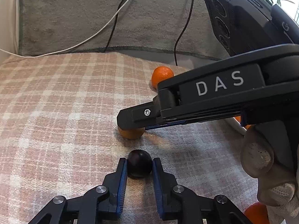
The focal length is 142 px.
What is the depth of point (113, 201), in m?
0.071
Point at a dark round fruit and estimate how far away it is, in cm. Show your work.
Position in the image: (140, 164)
Edge pixels: (140, 149), (140, 178)
Span in pixels = 178 - 149 = 29 px
True span ≈ 2.5 cm
Depth = focal length × true span / span in pixels = 142 × 2.5 / 29 = 12.2 cm
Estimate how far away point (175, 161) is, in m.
0.138
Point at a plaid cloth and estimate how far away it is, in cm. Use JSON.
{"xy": [50, 115], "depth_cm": 13.5}
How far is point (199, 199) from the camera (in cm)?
7.2
